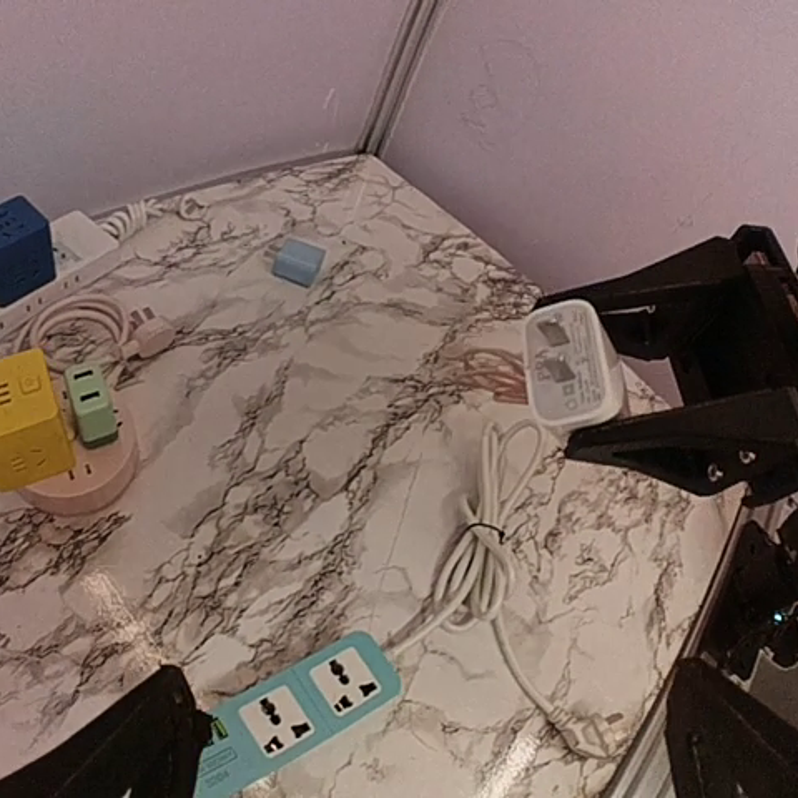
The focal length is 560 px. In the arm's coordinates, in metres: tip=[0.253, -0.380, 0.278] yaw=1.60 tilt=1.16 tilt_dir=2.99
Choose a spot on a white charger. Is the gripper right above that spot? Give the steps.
White charger: pixel (576, 389)
Spot straight below the gripper: (276, 764)
Offset right in the picture ~ 0.051 m
Offset up in the picture ~ 0.096 m
Picture right, in the arm's axes = (cos(yaw), sin(yaw)) = (cos(1.60), sin(1.60)) = (-0.029, 1.000)
Picture up, in the arm's axes = (-sin(yaw), cos(yaw)) = (-1.000, -0.029)
Move = offset right * picture right + offset up * picture up = 0.051 * (-0.029, 1.000) + 0.096 * (-1.000, -0.029) = (-0.097, 0.048) m
Target = tip + move = (0.253, -0.380) + (-0.097, 0.048) = (0.156, -0.332) m
Distance to move = sqrt((-0.097)**2 + 0.048**2) = 0.108 m
Lined up (within 0.02 m)? 0.108 >= 0.02, so no
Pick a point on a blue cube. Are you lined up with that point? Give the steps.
Blue cube: pixel (10, 248)
Spot straight below the gripper: (276, 764)
Offset right in the picture ~ -0.272 m
Offset up in the picture ~ 0.298 m
Picture right, in the arm's axes = (cos(yaw), sin(yaw)) = (cos(1.60), sin(1.60)) = (-0.029, 1.000)
Picture up, in the arm's axes = (-sin(yaw), cos(yaw)) = (-1.000, -0.029)
Move = offset right * picture right + offset up * picture up = -0.272 * (-0.029, 1.000) + 0.298 * (-1.000, -0.029) = (-0.290, -0.281) m
Target = tip + move = (0.253, -0.380) + (-0.290, -0.281) = (-0.037, -0.661) m
Distance to move = sqrt((-0.290)**2 + (-0.281)**2) = 0.404 m
Lined up (within 0.02 m)? 0.404 >= 0.02, so no
